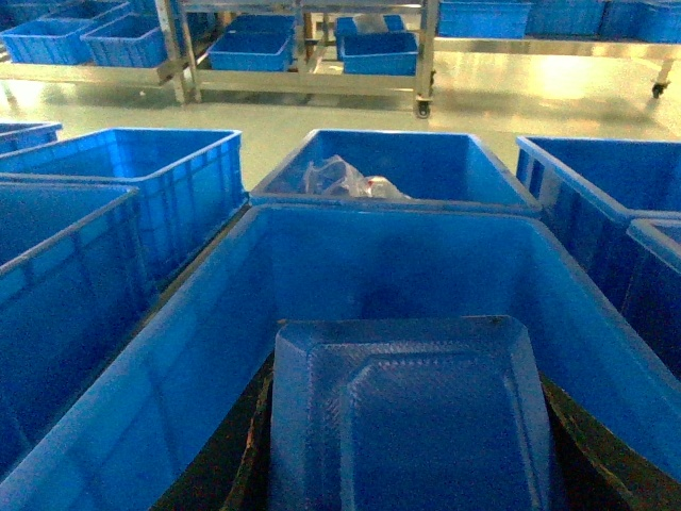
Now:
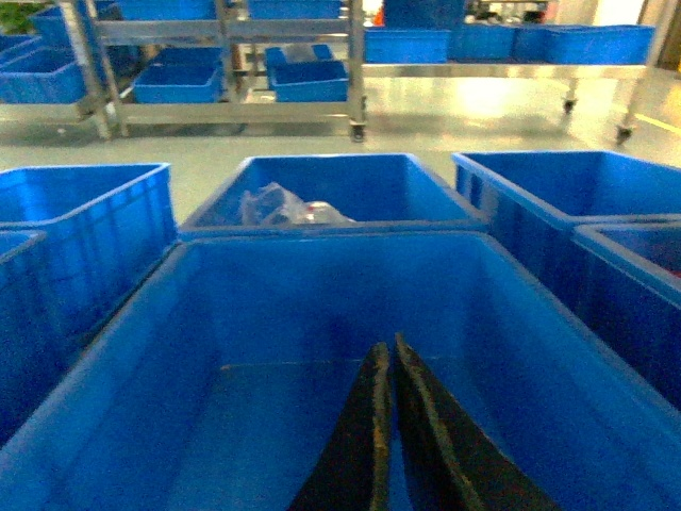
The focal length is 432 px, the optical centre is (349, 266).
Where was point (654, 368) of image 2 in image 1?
out of view
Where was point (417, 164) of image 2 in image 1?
[478, 145]
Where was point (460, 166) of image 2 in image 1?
[522, 150]
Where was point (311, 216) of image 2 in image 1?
[369, 190]
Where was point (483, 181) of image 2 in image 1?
[545, 167]
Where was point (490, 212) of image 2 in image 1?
[549, 199]
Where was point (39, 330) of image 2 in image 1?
[129, 273]
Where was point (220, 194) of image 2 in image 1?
[288, 163]
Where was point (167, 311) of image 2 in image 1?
[238, 265]
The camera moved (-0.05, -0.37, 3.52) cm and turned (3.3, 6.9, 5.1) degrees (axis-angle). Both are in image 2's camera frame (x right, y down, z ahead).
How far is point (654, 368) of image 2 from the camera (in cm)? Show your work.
Same point in image 1: out of view, so can't triangulate
Depth ≈ 35.7 cm
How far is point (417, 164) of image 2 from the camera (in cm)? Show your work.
Same point in image 1: (478, 145)
Lens distortion: small
With the camera's turn undone = (478, 145) rotated by (-3.3, -6.9, -5.1) degrees = (412, 166)
Disparity in x = 412 - 417 = -5 px, too small to triangulate
Depth ≈ 78.9 cm
